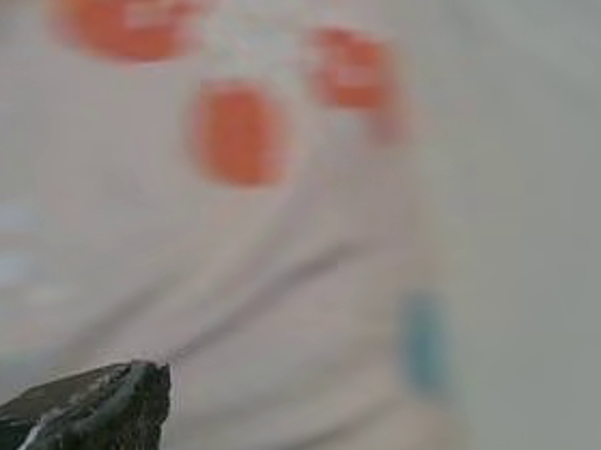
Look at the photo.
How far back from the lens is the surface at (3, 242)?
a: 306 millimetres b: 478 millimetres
a
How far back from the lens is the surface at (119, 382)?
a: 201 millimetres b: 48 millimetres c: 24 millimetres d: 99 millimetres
d
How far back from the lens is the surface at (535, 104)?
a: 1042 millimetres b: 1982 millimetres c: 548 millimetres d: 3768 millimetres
c
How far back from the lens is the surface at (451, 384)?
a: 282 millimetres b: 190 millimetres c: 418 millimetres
c
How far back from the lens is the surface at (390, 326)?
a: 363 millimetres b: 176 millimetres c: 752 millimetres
a
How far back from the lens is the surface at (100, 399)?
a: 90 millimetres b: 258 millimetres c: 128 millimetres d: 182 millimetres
a
